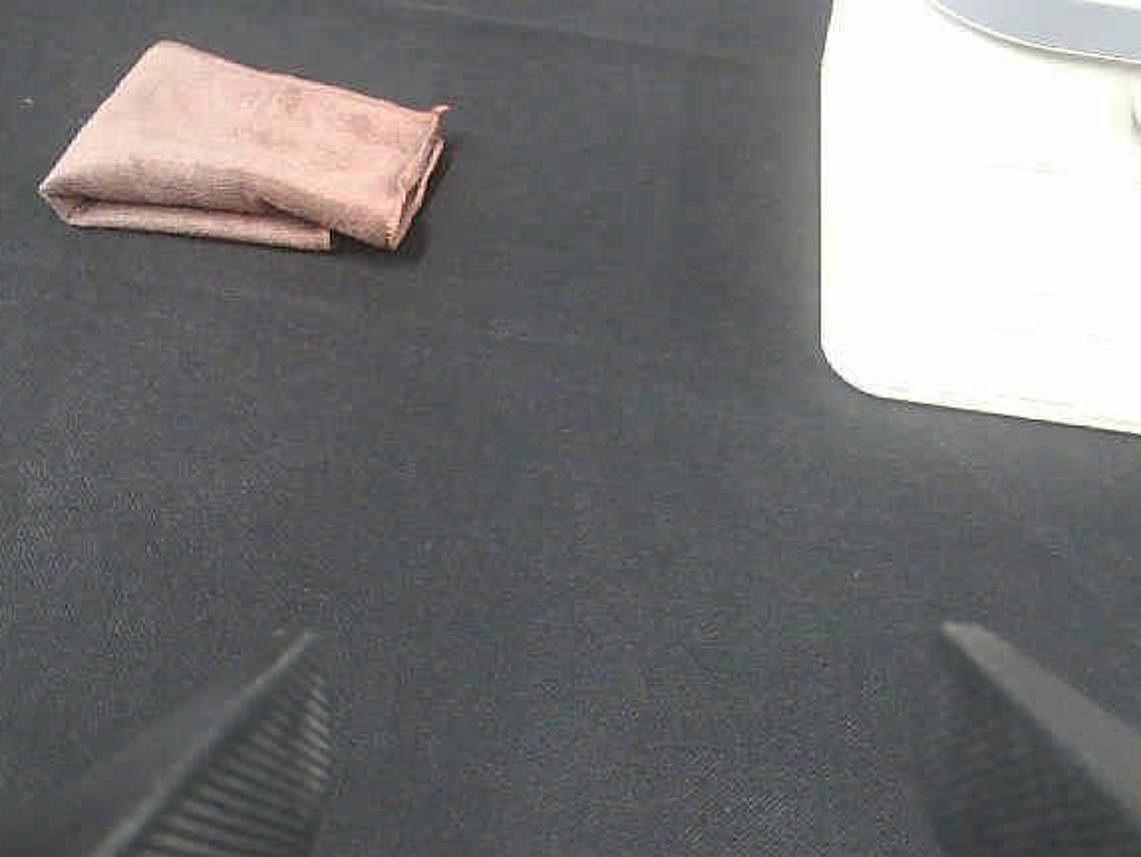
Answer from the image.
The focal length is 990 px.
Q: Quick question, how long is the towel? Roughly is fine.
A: 15 cm
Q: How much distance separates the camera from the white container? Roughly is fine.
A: 34 cm
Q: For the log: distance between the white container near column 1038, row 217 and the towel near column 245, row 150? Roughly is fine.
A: 32 cm
